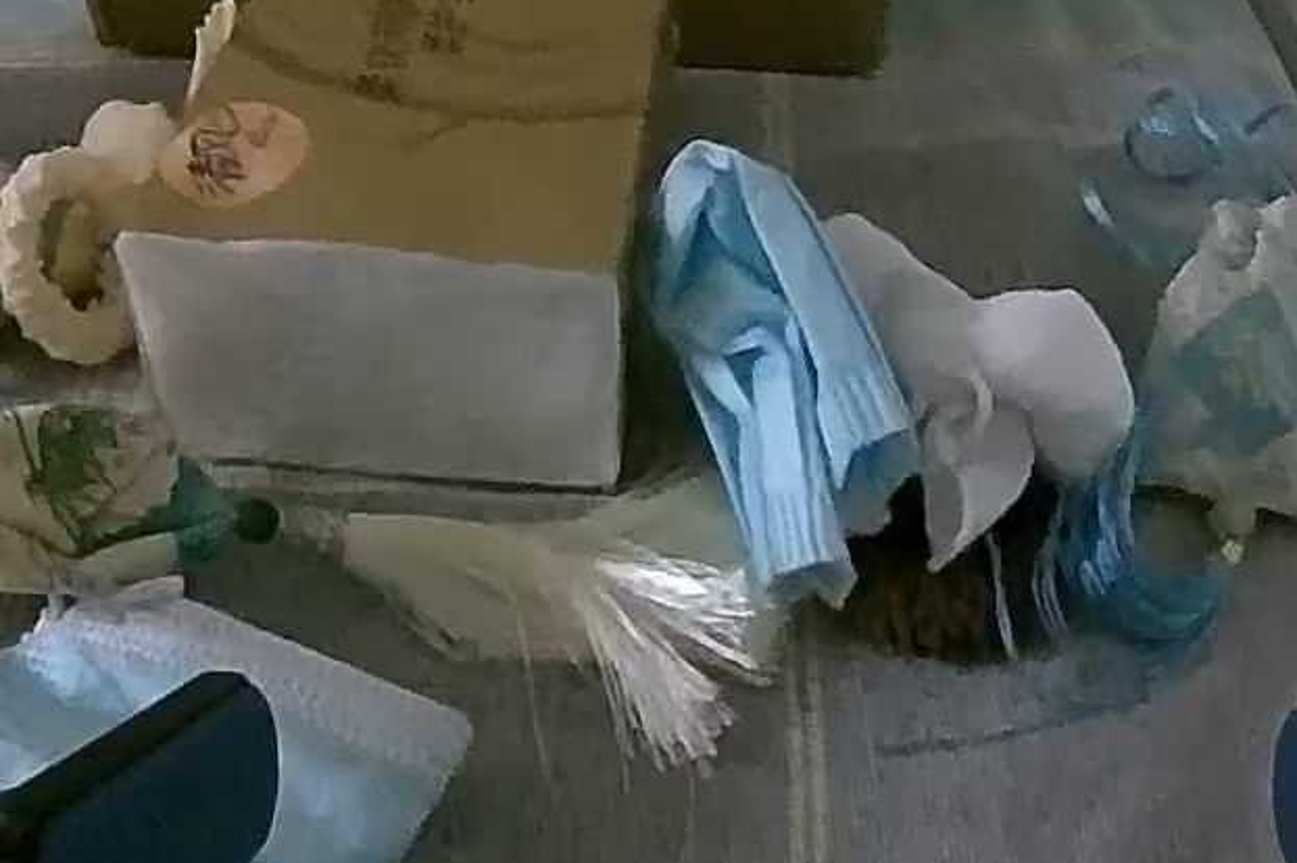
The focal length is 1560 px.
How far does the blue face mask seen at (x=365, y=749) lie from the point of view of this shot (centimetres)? 23.6 cm or so.
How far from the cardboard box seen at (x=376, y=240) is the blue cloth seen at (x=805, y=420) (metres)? About 0.082 m.
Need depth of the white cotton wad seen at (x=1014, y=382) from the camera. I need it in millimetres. Roughly 280 mm from the viewpoint.
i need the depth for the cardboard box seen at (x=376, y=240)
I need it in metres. Looks like 0.268 m.
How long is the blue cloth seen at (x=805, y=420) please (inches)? Looks like 3.1 in.
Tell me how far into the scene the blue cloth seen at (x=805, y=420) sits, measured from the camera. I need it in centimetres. The camera is 27.1 cm from the blue cloth seen at (x=805, y=420).
